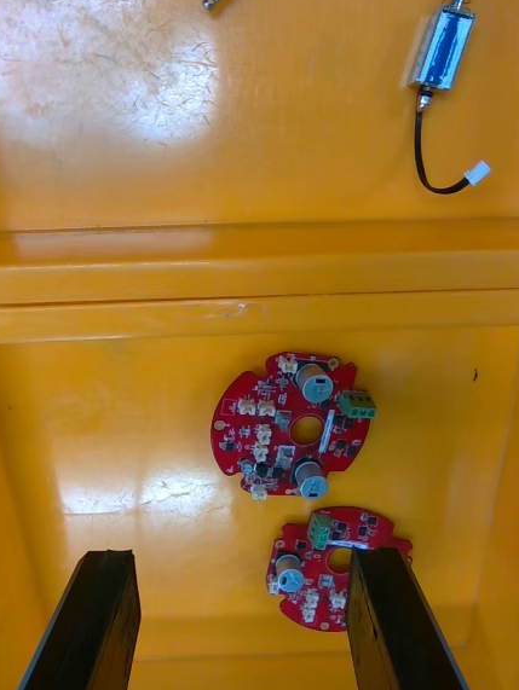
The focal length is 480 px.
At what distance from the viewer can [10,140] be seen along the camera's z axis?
0.218 m

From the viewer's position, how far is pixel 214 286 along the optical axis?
182 millimetres

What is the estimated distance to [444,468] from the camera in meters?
0.294

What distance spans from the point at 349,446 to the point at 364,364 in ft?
0.169

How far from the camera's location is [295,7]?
20.4 centimetres

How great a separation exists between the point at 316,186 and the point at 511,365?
0.491 feet

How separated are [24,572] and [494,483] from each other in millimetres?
303

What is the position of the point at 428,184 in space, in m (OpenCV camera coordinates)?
(0.080, -0.076, 0.225)

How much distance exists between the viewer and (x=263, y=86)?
21.5cm

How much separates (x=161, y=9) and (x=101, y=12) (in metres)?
0.026

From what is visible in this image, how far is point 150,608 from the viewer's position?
32.6cm

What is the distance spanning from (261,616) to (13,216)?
299 millimetres

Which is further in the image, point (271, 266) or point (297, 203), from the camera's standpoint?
point (297, 203)

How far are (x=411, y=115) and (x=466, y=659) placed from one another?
14.34 inches

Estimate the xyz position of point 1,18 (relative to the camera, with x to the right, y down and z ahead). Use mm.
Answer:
(-112, -142, 200)

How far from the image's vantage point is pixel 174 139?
0.726ft

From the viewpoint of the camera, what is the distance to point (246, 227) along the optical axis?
232 mm

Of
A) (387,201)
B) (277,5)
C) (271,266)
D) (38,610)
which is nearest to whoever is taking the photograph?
(271,266)

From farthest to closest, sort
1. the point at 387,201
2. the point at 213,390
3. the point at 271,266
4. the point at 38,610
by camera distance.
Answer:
the point at 38,610 → the point at 213,390 → the point at 387,201 → the point at 271,266

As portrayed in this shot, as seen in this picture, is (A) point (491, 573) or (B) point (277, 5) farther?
(A) point (491, 573)

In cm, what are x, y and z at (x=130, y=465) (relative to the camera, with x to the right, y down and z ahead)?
(-7.7, 7.2, 28.3)

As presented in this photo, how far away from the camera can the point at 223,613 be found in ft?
1.078

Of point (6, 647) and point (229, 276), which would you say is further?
point (6, 647)
